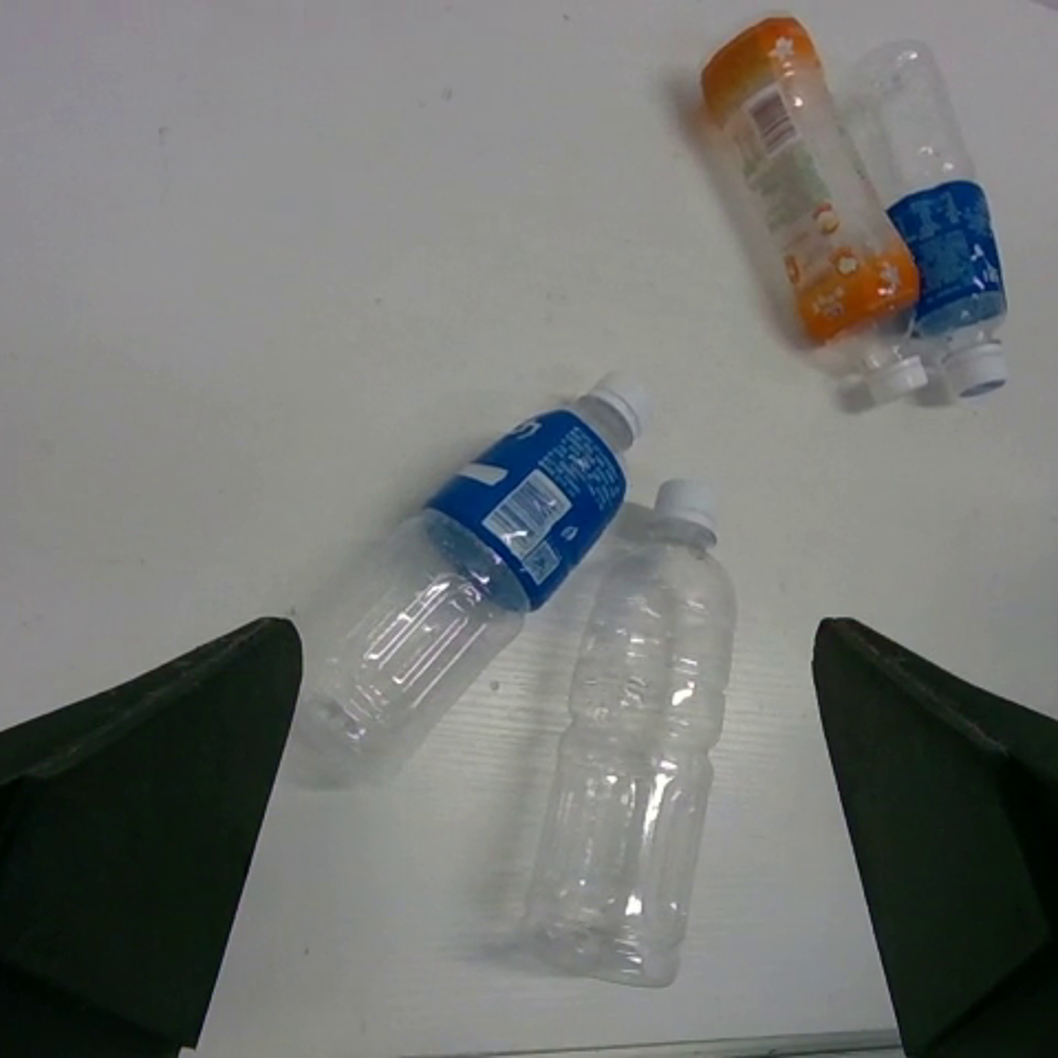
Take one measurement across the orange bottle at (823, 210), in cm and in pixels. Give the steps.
Actual span ~ 5.5 cm
Opposite edges: (773, 233), (871, 190)
Span in the image = sqrt((871 - 773)**2 + (233 - 190)**2) = 107 px
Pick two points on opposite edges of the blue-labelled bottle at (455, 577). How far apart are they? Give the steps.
Actual span ~ 20.7 cm
Opposite edges: (305, 748), (630, 379)
Span in the image = sqrt((630 - 305)**2 + (748 - 379)**2) = 492 px
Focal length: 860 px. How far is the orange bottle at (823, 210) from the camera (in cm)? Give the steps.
Depth = focal length * actual span / span in the image = 860 * 5.5 / 107 = 44.2 cm
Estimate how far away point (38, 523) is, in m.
0.325
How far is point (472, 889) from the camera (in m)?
0.346
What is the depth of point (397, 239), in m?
0.408
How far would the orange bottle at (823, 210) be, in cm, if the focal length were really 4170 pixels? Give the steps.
Depth = focal length * actual span / span in the image = 4170 * 5.5 / 107 = 214.3 cm
